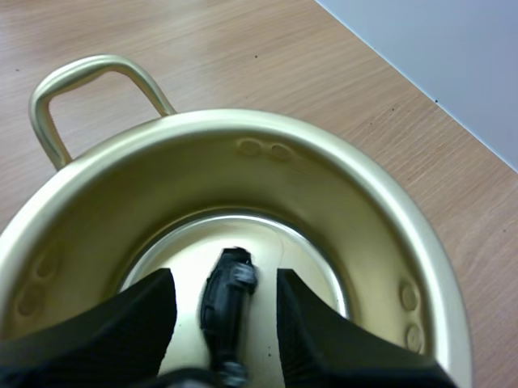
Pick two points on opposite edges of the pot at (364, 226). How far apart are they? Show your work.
True size ≈ 14.9 cm
Opposite edges: (36, 193), (453, 273)
Size in the image = √((453 - 36)² + (273 - 193)²) = 425 px
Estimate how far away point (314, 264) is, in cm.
16.8
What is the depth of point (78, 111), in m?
0.233
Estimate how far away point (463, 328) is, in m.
0.095
